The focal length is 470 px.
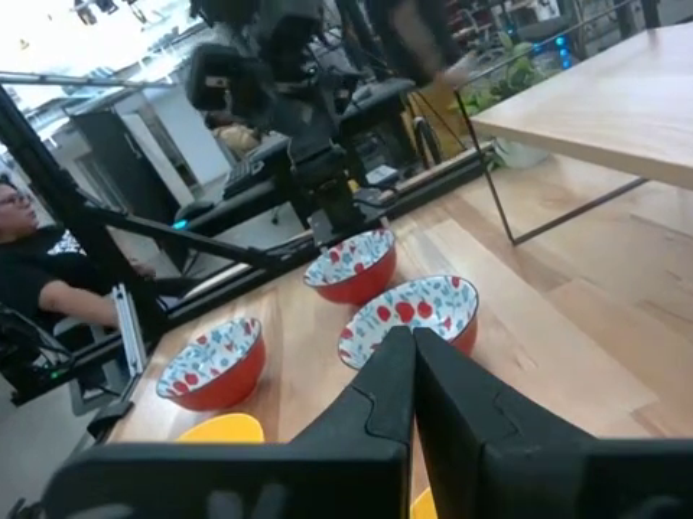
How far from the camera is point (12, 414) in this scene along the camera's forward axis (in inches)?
136.09

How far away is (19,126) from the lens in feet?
2.171

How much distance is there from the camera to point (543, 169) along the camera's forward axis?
0.657 meters

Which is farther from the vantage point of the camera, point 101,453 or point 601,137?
point 601,137

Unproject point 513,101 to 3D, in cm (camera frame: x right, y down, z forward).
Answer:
(15.8, -15.0, 43.7)

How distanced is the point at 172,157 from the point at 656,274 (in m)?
4.488

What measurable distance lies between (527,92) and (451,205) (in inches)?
10.62

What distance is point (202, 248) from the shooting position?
2.460 feet

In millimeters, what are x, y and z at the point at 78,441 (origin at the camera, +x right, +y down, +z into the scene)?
(-1480, 1011, 2621)

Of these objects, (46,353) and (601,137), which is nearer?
(601,137)

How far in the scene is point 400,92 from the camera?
1.198m

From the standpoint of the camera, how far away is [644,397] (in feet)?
0.908

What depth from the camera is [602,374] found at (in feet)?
1.005

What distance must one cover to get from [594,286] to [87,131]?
3706 mm

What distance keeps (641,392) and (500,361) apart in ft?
0.340

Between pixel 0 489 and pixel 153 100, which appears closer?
pixel 0 489

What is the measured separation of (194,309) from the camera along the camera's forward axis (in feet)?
2.571
